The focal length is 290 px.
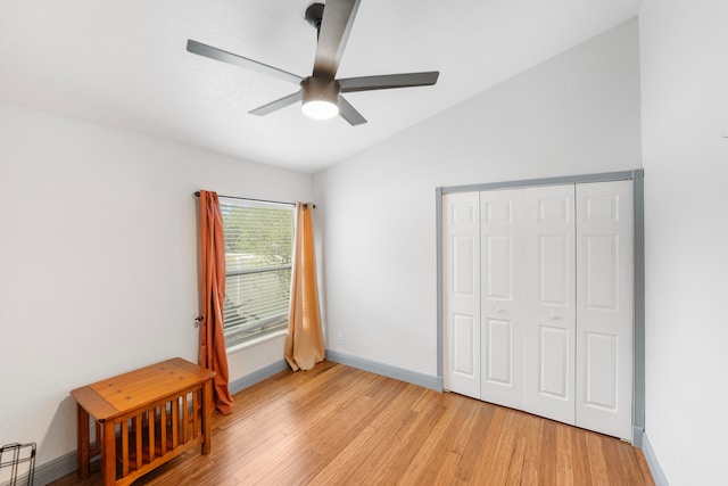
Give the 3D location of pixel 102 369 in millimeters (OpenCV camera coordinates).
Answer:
(-1819, 880, 2043)

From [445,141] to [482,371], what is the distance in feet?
7.15

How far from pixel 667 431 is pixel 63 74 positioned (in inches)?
153

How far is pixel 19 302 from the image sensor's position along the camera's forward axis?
173 cm

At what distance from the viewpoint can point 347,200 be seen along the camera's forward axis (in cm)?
346

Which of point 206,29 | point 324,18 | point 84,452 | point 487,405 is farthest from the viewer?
point 487,405

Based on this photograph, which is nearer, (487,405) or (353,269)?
(487,405)

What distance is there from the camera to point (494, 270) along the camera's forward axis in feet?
8.57

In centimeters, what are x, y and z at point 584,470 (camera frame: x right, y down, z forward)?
(141, 146, 188)

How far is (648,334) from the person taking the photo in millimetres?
1995

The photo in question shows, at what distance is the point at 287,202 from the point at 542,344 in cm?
287

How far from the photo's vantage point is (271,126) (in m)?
2.46

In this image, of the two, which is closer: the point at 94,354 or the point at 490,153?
the point at 94,354

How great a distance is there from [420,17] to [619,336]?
101 inches

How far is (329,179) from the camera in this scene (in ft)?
11.8

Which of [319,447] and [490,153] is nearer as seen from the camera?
[319,447]

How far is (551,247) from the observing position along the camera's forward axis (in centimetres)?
238

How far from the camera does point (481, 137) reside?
8.70 feet

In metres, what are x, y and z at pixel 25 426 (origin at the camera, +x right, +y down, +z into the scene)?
(-2.02, 1.09, 1.75)

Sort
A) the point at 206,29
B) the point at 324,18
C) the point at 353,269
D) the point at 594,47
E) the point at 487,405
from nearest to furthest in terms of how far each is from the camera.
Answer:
1. the point at 324,18
2. the point at 206,29
3. the point at 594,47
4. the point at 487,405
5. the point at 353,269

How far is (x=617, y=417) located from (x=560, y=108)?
2.38m

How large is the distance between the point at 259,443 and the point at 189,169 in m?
2.27

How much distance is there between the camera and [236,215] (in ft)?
9.69
